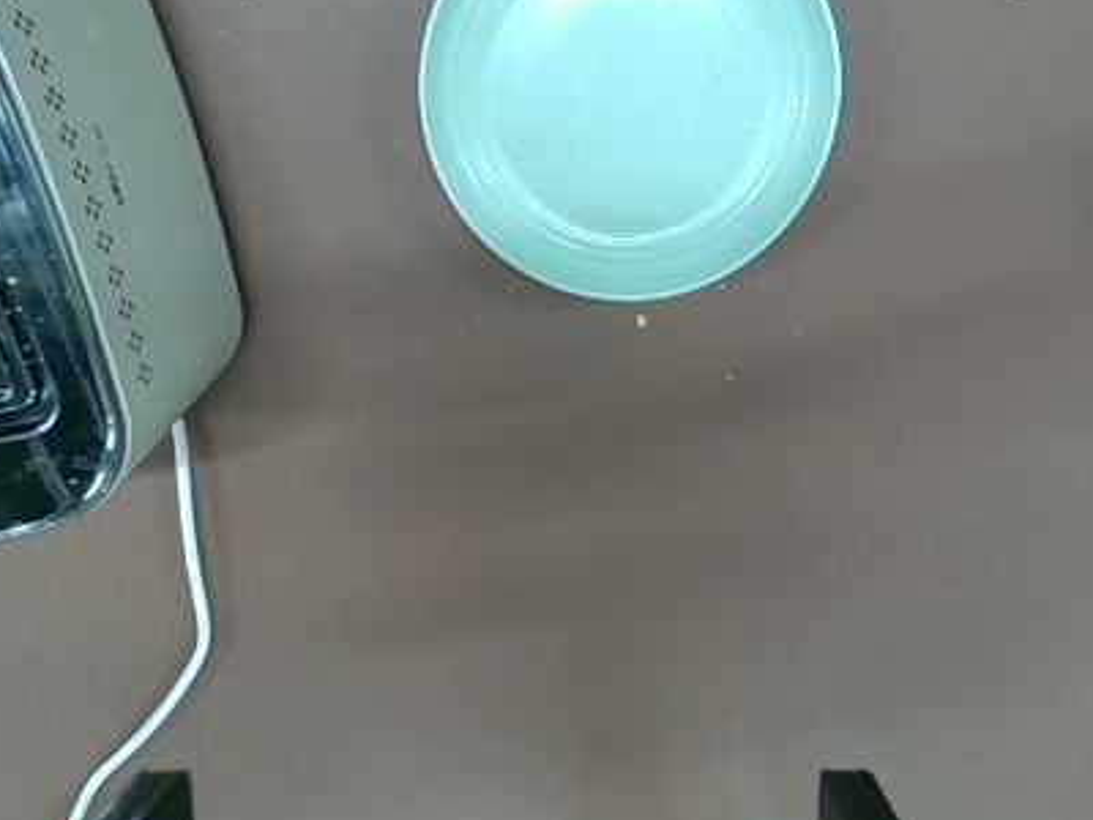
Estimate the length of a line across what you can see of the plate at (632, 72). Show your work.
Physical span ~ 19.9 cm
Opposite edges: (419, 83), (840, 83)
Span in the image = 840 - 419 = 421 px
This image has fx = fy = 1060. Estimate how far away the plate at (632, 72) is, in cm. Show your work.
Depth = focal length * physical span / span in the image = 1060 * 19.9 / 421 = 50.1 cm
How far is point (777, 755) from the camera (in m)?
0.66
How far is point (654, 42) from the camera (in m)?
0.51
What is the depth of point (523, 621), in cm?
62.6
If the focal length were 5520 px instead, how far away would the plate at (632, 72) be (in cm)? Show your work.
Depth = focal length * physical span / span in the image = 5520 * 19.9 / 421 = 260.9 cm
